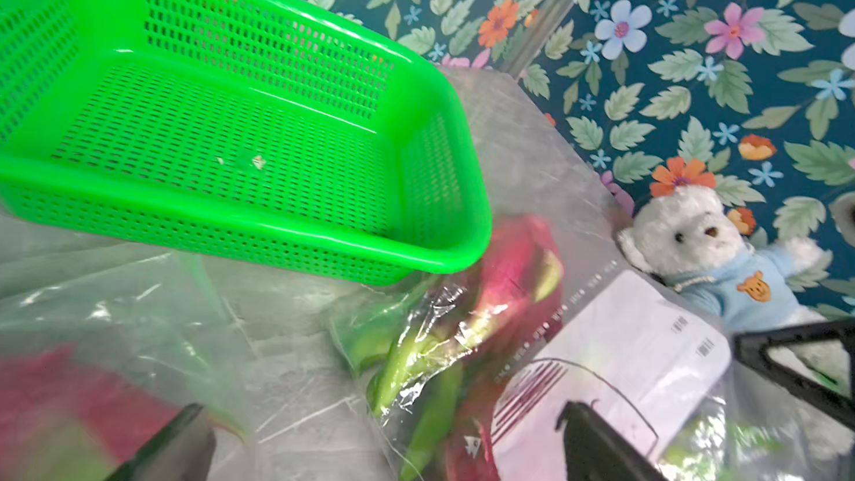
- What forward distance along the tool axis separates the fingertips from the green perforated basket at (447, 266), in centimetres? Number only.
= 15.8
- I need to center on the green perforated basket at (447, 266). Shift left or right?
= right
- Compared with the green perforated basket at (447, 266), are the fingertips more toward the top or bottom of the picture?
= bottom
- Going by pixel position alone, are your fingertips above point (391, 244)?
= no
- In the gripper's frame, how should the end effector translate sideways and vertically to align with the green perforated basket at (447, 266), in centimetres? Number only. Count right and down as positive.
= (3.7, 7.0)
